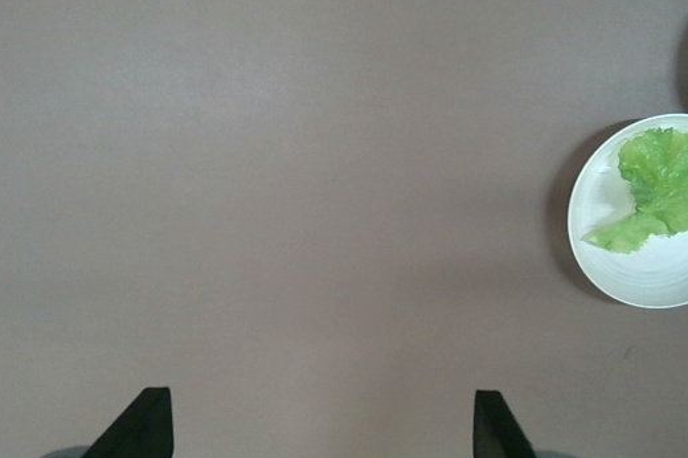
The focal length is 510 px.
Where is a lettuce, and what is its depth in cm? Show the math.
Position in the image: (660, 160)
Edge pixels: (635, 251), (686, 133)
Size in pixels = √((686 - 635)² + (251 - 133)²) = 129 px
Actual size ≈ 14.3 cm
Distance = focal length × actual size / size in pixels = 510 × 14.3 / 129 = 56.5 cm
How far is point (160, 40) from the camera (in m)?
0.588
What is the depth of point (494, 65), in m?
0.583
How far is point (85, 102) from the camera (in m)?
0.604
